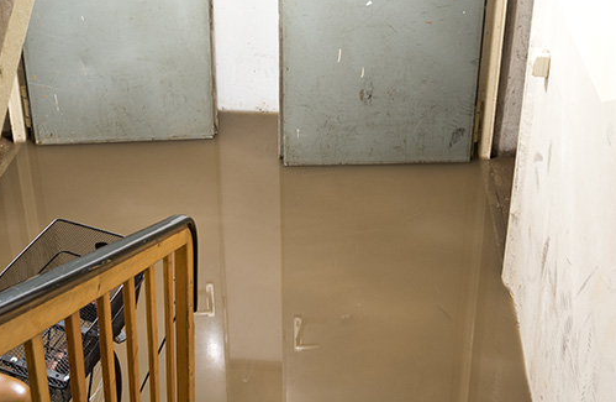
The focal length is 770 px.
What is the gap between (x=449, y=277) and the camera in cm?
331

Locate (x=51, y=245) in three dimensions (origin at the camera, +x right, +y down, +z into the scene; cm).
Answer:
(-65, 11, 194)

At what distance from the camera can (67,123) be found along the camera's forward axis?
442 cm

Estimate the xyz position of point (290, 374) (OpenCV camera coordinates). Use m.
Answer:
(-0.06, 0.62, 2.76)

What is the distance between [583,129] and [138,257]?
1.34 m

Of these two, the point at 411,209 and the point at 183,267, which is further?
the point at 411,209

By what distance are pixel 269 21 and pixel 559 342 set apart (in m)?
3.09

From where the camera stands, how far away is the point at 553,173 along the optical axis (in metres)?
2.48

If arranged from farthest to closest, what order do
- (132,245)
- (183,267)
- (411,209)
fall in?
1. (411,209)
2. (183,267)
3. (132,245)

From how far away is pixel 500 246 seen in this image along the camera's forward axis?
354cm

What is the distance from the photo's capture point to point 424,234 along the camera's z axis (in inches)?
143

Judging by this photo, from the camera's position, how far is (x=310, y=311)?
3098 millimetres

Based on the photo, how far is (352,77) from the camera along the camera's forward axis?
13.7 feet

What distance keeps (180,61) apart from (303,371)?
7.33ft

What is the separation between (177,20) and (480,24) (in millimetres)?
1630

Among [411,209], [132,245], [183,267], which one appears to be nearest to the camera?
[132,245]

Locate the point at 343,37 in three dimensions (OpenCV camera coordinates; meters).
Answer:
(0.19, -0.85, 4.09)

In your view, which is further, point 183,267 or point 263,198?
point 263,198

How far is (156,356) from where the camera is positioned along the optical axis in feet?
5.04

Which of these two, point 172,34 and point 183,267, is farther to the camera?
point 172,34

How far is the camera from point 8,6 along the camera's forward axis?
5.04ft

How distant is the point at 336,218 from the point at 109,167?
1324mm

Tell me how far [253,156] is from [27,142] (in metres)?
1.33
